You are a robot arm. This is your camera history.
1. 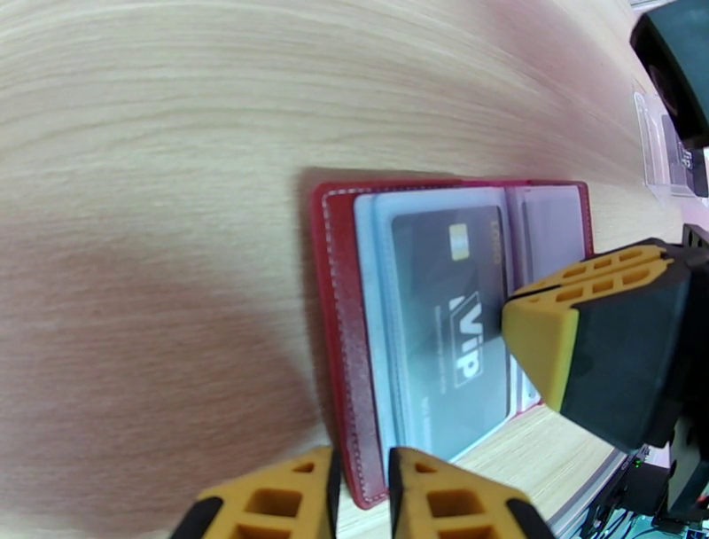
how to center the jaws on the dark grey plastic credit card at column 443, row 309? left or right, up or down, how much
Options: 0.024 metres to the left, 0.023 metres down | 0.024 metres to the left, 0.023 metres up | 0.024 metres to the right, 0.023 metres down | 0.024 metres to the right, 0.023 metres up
0.024 metres to the right, 0.023 metres up
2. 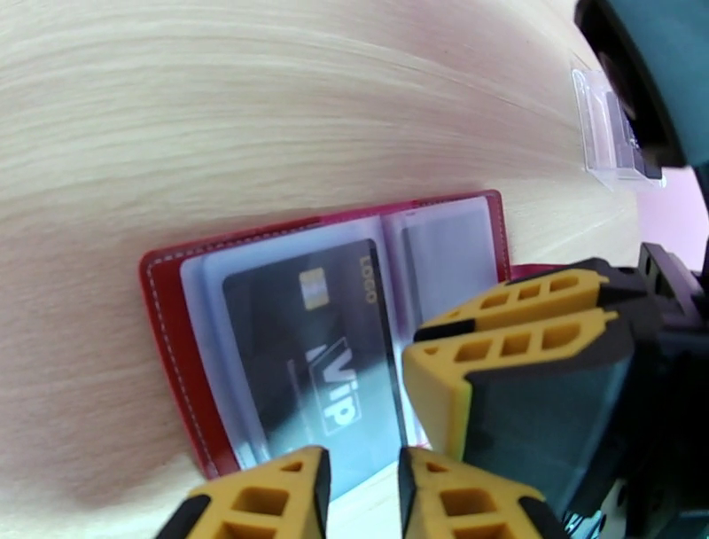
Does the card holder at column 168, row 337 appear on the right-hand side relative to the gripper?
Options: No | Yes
No
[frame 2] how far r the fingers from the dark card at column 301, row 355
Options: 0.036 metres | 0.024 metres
0.036 metres
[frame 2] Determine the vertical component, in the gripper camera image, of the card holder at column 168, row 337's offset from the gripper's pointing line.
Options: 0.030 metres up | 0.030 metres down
0.030 metres up
